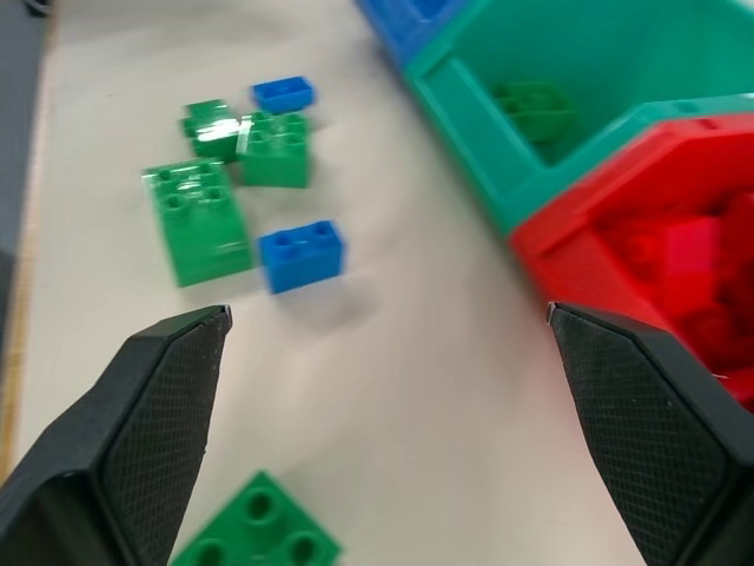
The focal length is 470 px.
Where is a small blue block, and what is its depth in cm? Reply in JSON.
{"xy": [302, 256], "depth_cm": 18.5}
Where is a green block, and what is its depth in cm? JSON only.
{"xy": [200, 217], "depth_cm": 19.0}
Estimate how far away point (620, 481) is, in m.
0.08
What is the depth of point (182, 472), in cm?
7.4
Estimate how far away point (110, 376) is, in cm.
6.7
